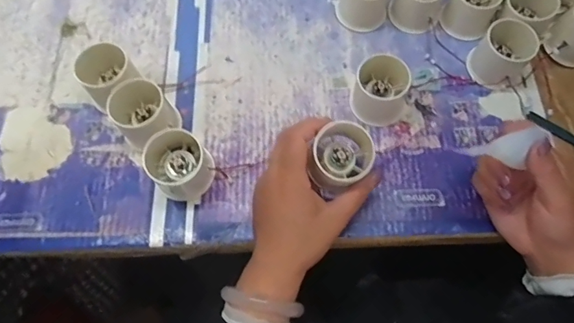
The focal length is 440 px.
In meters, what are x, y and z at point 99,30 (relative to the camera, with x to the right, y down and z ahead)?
(-0.207, -0.145, 0.494)

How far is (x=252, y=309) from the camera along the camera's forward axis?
1.146 feet

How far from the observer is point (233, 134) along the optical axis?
446 millimetres

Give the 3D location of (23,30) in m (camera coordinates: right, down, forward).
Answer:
(-0.293, -0.147, 0.503)

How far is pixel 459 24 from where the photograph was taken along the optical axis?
0.469 m

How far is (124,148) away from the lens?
1.462ft

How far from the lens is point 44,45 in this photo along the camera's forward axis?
1.612 ft

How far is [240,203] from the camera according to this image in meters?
0.421

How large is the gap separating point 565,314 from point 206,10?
46.5 centimetres

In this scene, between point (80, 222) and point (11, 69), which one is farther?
point (11, 69)

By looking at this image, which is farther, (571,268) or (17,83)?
(17,83)

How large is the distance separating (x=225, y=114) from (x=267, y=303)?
19.5 centimetres

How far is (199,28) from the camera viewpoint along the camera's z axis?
49.1cm

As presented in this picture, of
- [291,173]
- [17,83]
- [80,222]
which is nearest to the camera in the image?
[291,173]

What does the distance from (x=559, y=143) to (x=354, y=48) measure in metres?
0.233

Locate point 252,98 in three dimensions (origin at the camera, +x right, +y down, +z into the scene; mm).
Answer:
(-36, -66, 460)

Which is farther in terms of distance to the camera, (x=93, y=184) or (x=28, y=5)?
(x=28, y=5)

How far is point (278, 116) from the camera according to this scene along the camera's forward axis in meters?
0.452

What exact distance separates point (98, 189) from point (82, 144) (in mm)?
52

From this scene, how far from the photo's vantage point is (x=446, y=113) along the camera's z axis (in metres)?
0.446

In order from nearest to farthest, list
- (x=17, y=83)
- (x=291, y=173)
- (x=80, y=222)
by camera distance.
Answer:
(x=291, y=173), (x=80, y=222), (x=17, y=83)

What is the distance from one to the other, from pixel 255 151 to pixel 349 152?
10.0cm

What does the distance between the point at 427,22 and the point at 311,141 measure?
0.726ft
